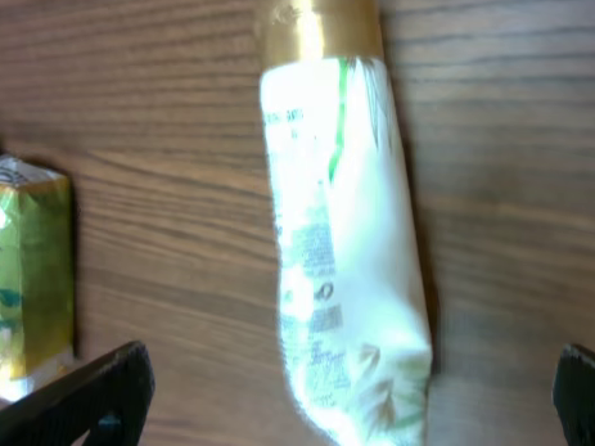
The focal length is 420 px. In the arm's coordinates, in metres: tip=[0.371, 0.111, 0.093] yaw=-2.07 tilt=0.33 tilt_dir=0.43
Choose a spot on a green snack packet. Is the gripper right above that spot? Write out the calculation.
Green snack packet: at (8, 206)
Where the gripper would land: (397, 267)
Offset right in the picture ≈ -0.199 m
Offset up in the picture ≈ 0.010 m
Picture right, in the arm's axes = (cos(yaw), sin(yaw)) = (cos(-2.07), sin(-2.07)) = (-0.479, -0.878)
Picture up, in the arm's axes = (-sin(yaw), cos(yaw)) = (0.878, -0.479)
Move = offset right × picture right + offset up × picture up = -0.199 × (-0.479, -0.878) + 0.010 × (0.878, -0.479) = (0.104, 0.170) m
Target = tip + move = (0.371, 0.111) + (0.104, 0.170) = (0.475, 0.281) m
Length of the move = √(0.104² + 0.170²) = 0.199 m
Lined up (within 0.02 m)? 0.199 ≥ 0.02, so no
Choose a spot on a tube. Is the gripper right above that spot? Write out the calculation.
Tube: at (356, 343)
Where the gripper would land: (397, 267)
Offset right in the picture ≈ -0.013 m
Offset up in the picture ≈ -0.029 m
Picture right, in the arm's axes = (cos(yaw), sin(yaw)) = (cos(-2.07), sin(-2.07)) = (-0.479, -0.878)
Picture up, in the arm's axes = (-sin(yaw), cos(yaw)) = (0.878, -0.479)
Move = offset right × picture right + offset up × picture up = -0.013 × (-0.479, -0.878) + (-0.029) × (0.878, -0.479) = (-0.019, 0.025) m
Target = tip + move = (0.371, 0.111) + (-0.019, 0.025) = (0.352, 0.136) m
Length of the move = √((-0.019)² + 0.025²) = 0.031 m
Lined up (within 0.02 m)? 0.031 ≥ 0.02, so no
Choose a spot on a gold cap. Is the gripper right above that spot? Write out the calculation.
Gold cap: at (316, 19)
Where the gripper would land: (397, 267)
Offset right in the picture ≈ -0.029 m
Offset up in the picture ≈ 0.087 m
Picture right, in the arm's axes = (cos(yaw), sin(yaw)) = (cos(-2.07), sin(-2.07)) = (-0.479, -0.878)
Picture up, in the arm's axes = (-sin(yaw), cos(yaw)) = (0.878, -0.479)
Move = offset right × picture right + offset up × picture up = -0.029 × (-0.479, -0.878) + 0.087 × (0.878, -0.479) = (0.090, -0.016) m
Target = tip + move = (0.371, 0.111) + (0.090, -0.016) = (0.461, 0.095) m
Length of the move = √(0.090² + (-0.016)²) = 0.091 m
Lined up (within 0.02 m)? 0.091 ≥ 0.02, so no
